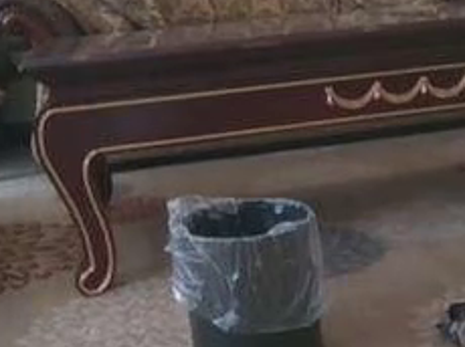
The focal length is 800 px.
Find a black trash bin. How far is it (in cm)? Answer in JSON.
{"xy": [247, 257], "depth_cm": 116.8}
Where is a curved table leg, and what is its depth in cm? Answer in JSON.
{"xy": [77, 168], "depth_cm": 162.7}
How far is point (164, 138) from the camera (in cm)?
160.6
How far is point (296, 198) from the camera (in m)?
2.273
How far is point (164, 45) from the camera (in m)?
1.606
